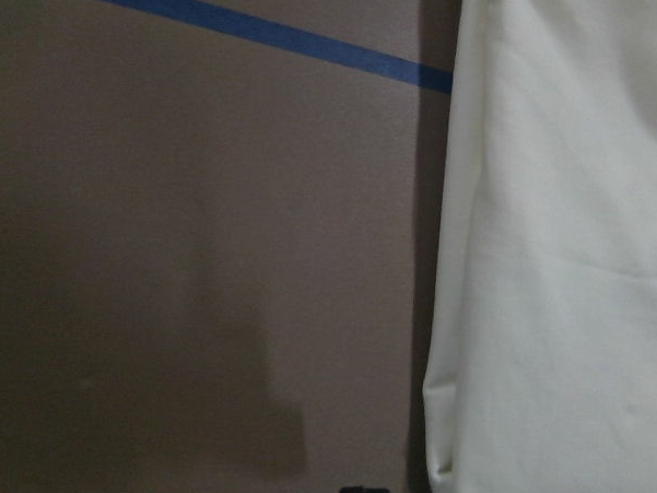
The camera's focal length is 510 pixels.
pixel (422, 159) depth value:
207 mm
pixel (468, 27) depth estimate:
214 mm
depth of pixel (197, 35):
186 mm
